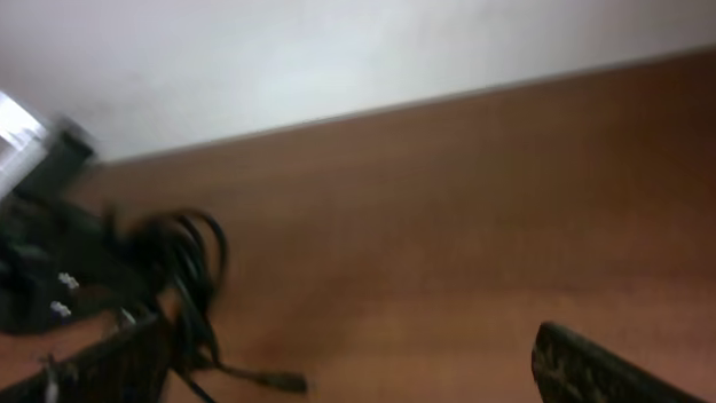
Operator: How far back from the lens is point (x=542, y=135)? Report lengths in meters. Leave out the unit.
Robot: 0.571
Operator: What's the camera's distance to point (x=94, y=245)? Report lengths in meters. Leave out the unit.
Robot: 0.231
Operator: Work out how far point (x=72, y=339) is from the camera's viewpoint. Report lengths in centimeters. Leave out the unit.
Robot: 52.9
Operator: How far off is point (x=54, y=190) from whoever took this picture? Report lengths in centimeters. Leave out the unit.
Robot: 20.9
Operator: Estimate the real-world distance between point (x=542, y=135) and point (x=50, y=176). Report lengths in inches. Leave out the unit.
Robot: 23.2
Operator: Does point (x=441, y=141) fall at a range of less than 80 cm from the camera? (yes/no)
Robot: yes
